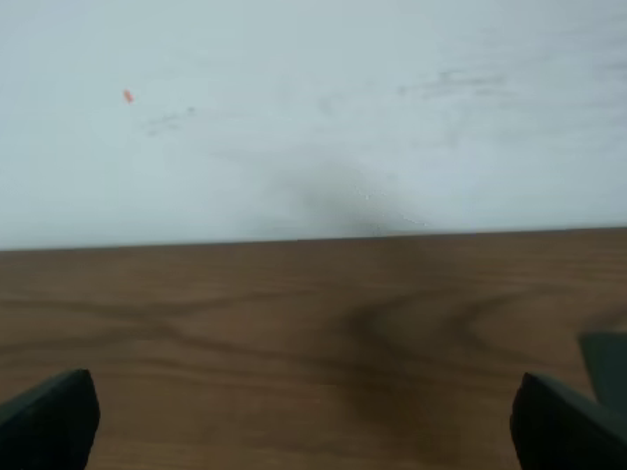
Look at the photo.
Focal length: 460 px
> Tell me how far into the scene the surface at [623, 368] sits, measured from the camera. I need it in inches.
13.5in
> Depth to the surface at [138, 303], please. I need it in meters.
0.461m
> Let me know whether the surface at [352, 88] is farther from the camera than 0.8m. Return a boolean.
false
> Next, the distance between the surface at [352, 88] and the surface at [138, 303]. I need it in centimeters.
29.8cm
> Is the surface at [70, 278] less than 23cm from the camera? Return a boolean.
false
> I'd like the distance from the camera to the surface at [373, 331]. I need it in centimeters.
39.8cm
